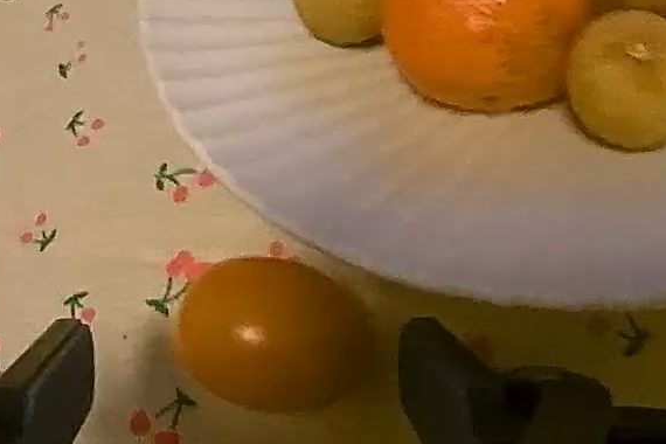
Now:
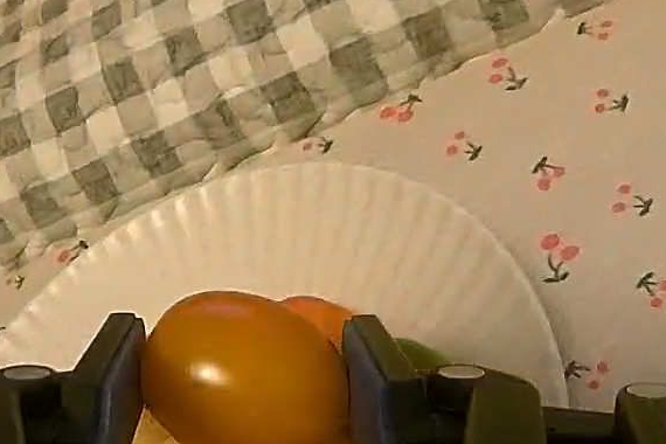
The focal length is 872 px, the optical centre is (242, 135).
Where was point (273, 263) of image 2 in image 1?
out of view
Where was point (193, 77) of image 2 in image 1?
out of view
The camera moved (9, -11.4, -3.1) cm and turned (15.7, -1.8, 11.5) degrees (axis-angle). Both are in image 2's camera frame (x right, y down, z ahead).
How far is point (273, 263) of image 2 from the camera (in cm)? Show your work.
Same point in image 1: out of view, so can't triangulate
Estimated depth ≈ 26.5 cm
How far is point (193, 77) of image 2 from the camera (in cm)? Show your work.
Same point in image 1: out of view, so can't triangulate
Estimated depth ≈ 34.5 cm
